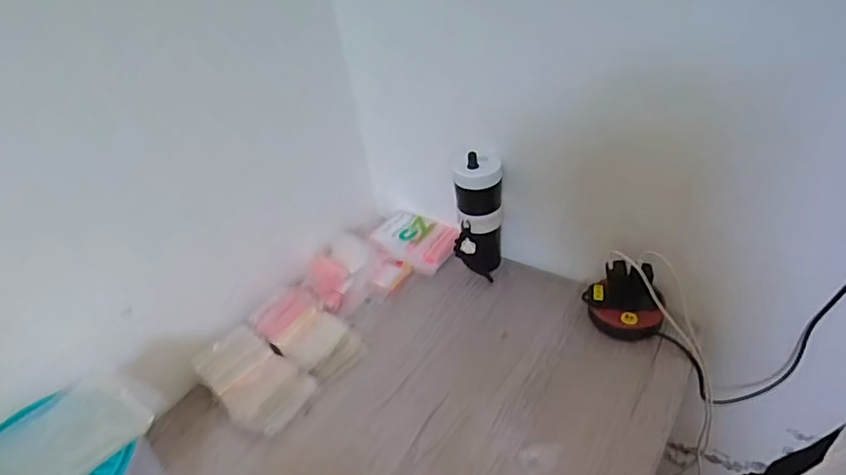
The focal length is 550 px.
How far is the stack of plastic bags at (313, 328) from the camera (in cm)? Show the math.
Opposite edges: (268, 299), (350, 366)
Actual size ~ 18.2 cm
Size in the image = sqrt((350 - 268)**2 + (366 - 299)**2) = 106 px
Depth = focal length * actual size / size in the image = 550 * 18.2 / 106 = 94.4 cm
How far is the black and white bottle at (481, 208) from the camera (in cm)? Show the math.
Opposite edges: (477, 151), (477, 274)
Actual size ~ 22.4 cm
Size in the image = 274 - 151 = 123 px
Depth = focal length * actual size / size in the image = 550 * 22.4 / 123 = 100.2 cm
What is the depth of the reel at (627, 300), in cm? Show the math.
Opposite edges: (606, 262), (647, 338)
Actual size ~ 14.0 cm
Size in the image = sqrt((647 - 606)**2 + (338 - 262)**2) = 86 px
Depth = focal length * actual size / size in the image = 550 * 14.0 / 86 = 89.5 cm
